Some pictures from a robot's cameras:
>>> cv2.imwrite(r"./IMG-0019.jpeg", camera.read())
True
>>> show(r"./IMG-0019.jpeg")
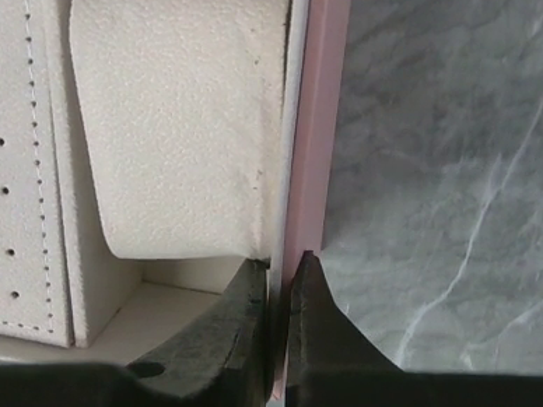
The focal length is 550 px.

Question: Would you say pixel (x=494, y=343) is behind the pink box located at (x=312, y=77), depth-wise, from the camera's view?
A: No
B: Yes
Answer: B

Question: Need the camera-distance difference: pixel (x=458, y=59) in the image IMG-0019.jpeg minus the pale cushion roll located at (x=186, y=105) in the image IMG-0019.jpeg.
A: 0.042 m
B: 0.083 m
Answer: A

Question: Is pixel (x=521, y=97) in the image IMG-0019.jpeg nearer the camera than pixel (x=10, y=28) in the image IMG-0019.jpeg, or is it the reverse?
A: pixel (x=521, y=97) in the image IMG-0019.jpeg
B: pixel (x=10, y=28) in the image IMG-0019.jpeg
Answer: B

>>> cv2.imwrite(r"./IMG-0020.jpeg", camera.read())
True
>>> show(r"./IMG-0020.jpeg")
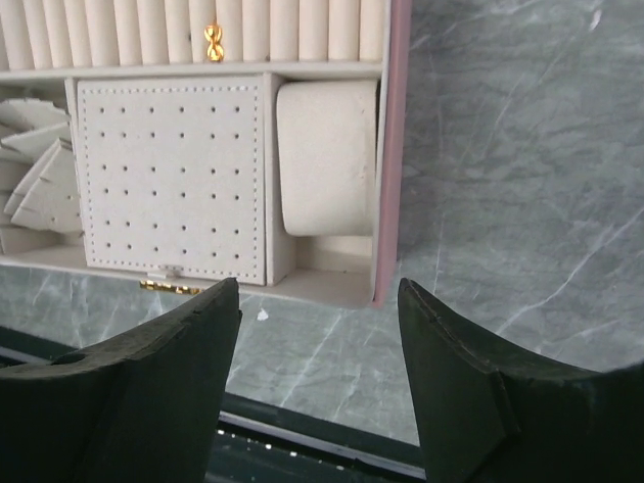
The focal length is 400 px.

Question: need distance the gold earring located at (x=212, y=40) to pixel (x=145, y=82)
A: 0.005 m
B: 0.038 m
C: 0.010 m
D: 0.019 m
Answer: B

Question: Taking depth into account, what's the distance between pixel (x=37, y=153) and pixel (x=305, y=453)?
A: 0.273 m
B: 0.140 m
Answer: A

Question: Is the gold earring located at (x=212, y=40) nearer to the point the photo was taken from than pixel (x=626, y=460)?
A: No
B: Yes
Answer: A

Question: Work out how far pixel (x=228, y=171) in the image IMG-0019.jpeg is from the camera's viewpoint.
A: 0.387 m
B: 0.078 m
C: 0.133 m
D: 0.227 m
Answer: C

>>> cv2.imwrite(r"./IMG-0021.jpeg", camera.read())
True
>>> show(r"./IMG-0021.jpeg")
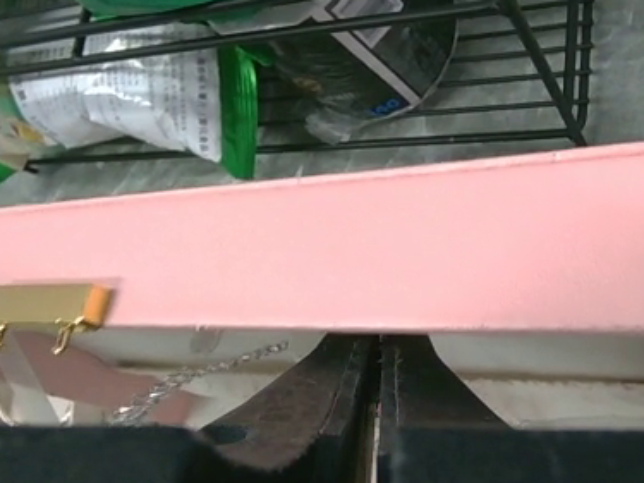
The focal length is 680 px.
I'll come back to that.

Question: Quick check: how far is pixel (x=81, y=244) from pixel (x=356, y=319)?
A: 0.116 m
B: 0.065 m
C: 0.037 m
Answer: B

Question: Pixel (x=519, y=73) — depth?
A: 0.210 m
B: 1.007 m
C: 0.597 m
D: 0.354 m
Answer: D

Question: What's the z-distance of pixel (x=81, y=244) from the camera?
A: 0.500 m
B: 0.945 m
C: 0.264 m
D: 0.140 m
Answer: D

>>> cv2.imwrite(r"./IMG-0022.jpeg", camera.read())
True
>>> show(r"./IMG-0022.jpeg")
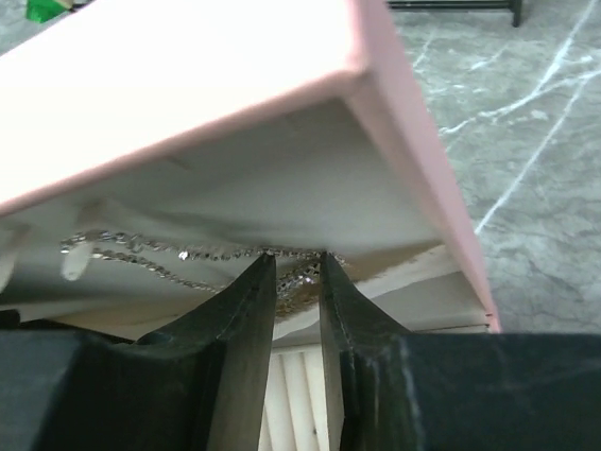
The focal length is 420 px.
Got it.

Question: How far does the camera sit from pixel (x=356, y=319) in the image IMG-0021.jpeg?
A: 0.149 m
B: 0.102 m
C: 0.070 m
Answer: B

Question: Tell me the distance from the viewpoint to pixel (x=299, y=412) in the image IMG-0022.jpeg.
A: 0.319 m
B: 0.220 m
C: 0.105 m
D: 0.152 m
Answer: B

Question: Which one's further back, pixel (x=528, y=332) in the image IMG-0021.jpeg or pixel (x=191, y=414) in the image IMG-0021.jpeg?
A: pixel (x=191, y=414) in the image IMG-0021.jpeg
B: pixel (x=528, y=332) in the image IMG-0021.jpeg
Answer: A

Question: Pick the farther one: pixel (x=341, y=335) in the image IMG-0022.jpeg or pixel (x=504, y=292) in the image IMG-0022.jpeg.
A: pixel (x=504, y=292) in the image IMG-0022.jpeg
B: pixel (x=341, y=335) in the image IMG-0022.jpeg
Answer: A

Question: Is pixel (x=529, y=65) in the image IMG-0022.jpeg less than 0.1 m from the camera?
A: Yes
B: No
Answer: B

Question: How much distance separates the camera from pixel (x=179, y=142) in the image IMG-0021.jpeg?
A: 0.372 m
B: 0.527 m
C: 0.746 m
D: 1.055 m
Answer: A

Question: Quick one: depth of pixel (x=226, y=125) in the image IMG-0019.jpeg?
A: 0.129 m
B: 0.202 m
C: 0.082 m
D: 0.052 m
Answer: A

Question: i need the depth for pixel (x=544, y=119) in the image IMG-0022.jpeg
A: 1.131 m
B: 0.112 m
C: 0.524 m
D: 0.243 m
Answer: D

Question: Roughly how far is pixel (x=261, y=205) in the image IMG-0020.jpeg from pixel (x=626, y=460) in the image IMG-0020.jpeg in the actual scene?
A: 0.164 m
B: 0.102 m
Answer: A

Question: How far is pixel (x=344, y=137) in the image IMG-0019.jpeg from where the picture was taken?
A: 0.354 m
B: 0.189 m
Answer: B

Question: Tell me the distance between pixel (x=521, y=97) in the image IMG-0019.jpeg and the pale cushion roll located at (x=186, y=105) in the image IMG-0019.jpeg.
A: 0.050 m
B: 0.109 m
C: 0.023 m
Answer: B

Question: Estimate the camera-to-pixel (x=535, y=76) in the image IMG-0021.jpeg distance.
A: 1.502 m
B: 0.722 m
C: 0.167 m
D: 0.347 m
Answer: D

